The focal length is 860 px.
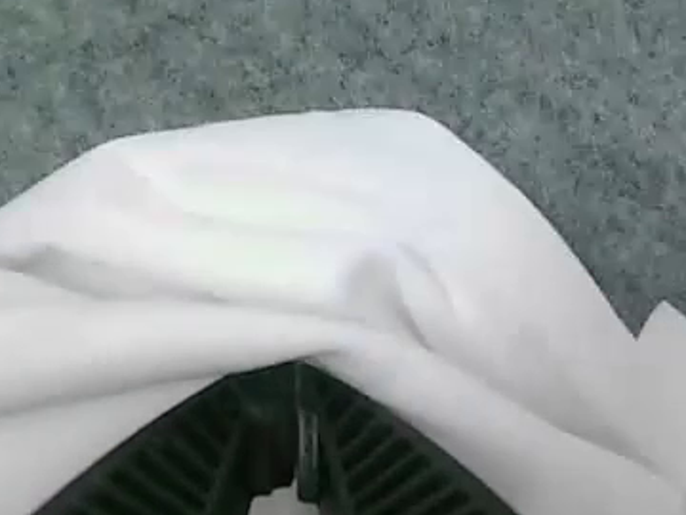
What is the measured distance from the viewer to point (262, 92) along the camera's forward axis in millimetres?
185

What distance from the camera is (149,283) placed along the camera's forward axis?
0.486ft

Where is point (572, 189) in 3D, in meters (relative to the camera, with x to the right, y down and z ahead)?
(0.054, -0.016, 0.199)

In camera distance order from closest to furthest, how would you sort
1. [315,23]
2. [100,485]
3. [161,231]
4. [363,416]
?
[100,485] < [363,416] < [161,231] < [315,23]

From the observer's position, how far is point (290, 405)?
12.2cm

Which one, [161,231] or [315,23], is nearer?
[161,231]

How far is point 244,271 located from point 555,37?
106 mm

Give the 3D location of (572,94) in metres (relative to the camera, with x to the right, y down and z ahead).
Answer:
(0.055, -0.039, 0.205)

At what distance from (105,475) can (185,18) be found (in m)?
0.114

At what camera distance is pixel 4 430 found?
0.451ft

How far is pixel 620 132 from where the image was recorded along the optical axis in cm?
20.6

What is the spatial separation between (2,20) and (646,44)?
0.150m

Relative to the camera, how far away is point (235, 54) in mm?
186

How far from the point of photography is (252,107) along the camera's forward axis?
7.26 inches

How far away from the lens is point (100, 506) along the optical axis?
0.097 m

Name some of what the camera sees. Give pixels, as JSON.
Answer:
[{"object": "small tag", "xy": [681, 344]}]

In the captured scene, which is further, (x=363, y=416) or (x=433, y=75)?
(x=433, y=75)
